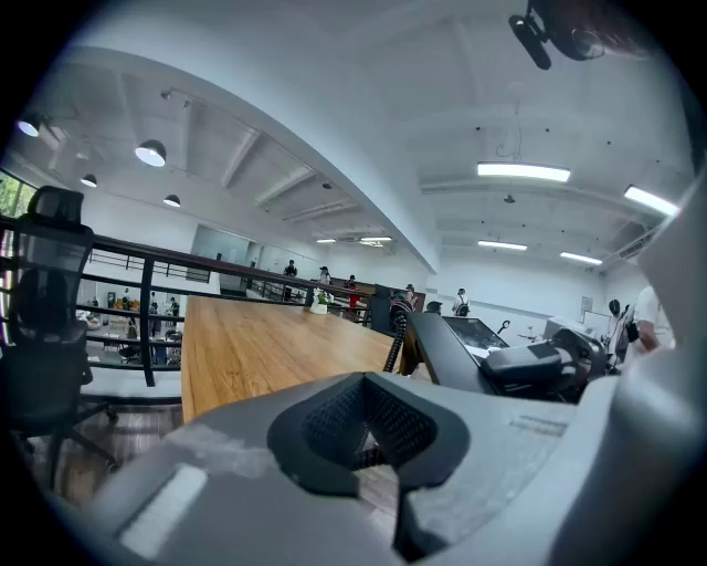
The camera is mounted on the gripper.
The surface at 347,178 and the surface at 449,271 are 469.3 cm apart.
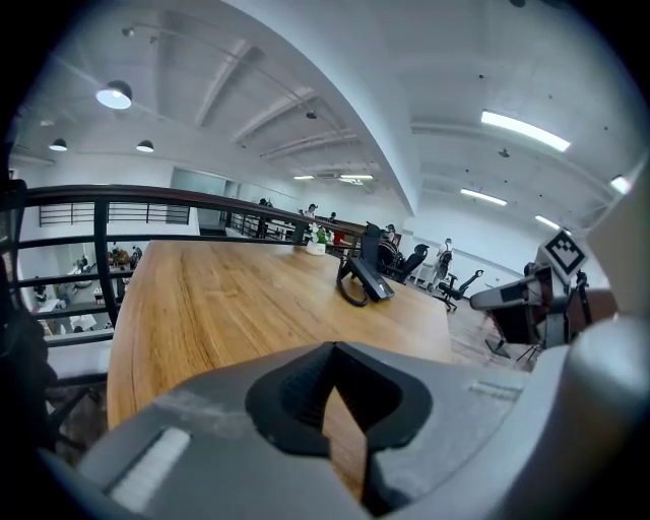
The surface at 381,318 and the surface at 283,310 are 25.6 cm apart.
